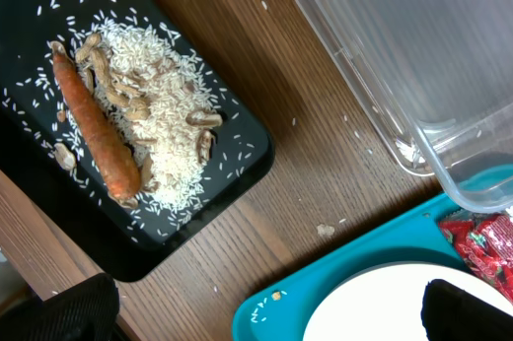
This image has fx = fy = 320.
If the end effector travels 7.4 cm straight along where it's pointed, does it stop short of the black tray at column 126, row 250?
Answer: Yes.
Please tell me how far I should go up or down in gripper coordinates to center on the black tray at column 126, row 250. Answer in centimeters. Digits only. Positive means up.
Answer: -12.0
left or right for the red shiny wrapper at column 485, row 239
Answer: right
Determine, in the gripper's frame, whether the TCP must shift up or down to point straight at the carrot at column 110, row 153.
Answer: down
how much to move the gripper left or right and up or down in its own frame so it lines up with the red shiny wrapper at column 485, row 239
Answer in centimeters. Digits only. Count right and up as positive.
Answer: 15.8, -7.2
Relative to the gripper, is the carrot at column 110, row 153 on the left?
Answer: Yes.
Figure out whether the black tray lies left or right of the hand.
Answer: left
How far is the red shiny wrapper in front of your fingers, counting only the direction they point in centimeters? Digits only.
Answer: 12.0
